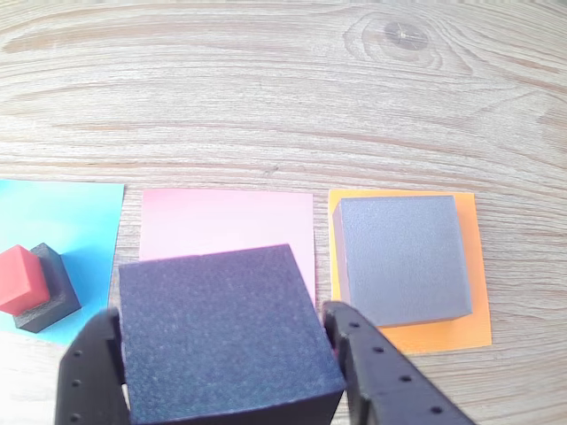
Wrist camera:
> In this picture, how far from the camera is point (460, 396)?
[A] 9.9 inches
[B] 16.9 inches
[C] 5.8 inches
A
> How much distance separates the camera from point (219, 246)?
[A] 22.6 inches
[B] 10.5 inches
B
> Let me know the depth of point (451, 385).
[A] 15.1 inches
[B] 10.0 inches
[C] 22.9 inches
[D] 34.8 inches
B
> Give me the depth of point (439, 381).
[A] 10.0 inches
[B] 4.6 inches
A
> Say how far point (439, 381) is from point (219, 246).
[A] 8.5 inches
[B] 5.3 inches
[C] 3.4 inches
A
